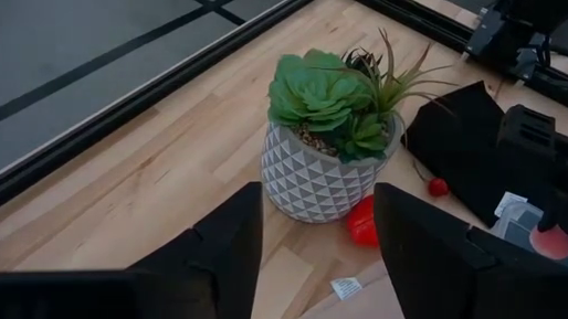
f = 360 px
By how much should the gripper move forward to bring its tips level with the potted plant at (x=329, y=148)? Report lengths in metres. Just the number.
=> 0.216
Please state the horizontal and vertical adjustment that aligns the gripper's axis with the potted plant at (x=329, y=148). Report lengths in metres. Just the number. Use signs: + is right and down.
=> [+0.028, +0.066]
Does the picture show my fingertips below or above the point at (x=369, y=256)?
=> above
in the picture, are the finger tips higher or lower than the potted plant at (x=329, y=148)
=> lower
